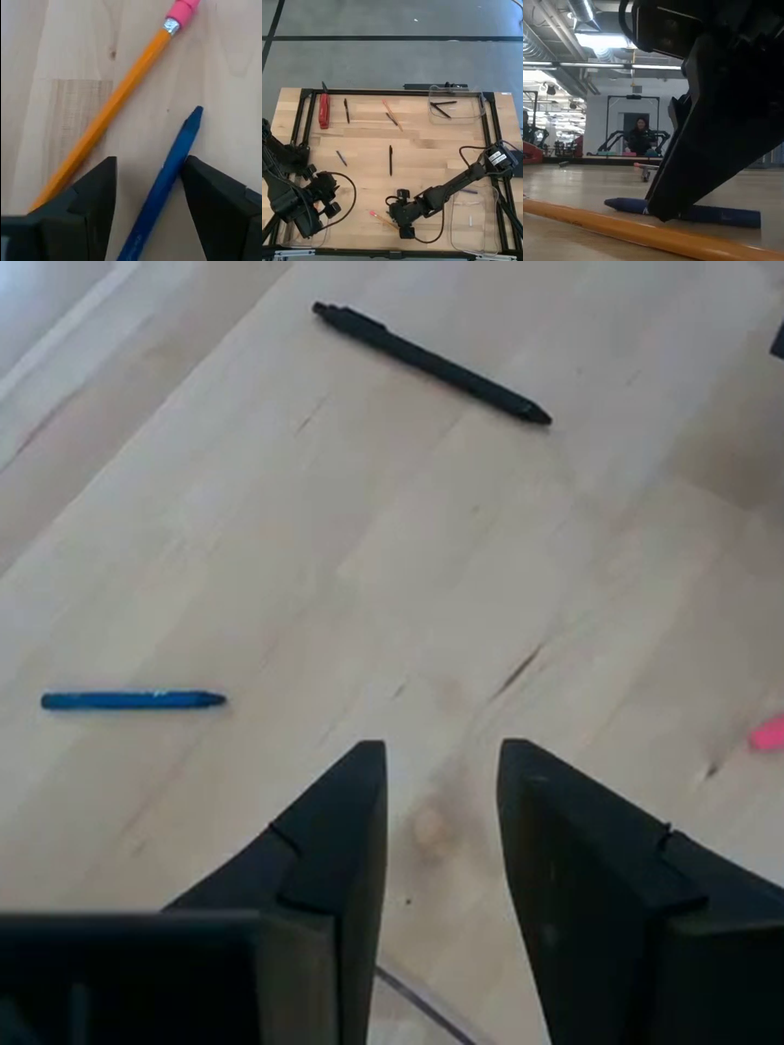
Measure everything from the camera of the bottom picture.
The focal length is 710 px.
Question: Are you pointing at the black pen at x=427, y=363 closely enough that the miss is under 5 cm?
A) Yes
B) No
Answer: B)

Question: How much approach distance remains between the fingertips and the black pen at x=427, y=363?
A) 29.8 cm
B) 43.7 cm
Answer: A)

